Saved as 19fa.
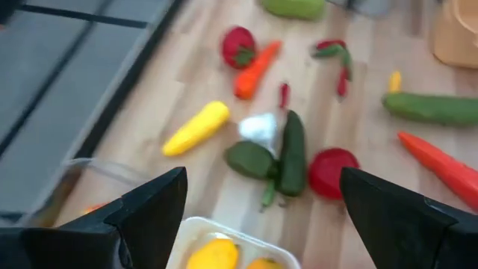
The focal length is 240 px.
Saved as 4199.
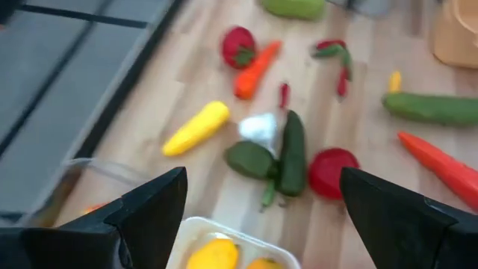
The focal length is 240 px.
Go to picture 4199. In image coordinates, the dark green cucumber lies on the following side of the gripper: right.
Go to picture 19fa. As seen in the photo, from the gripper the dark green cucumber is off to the right.
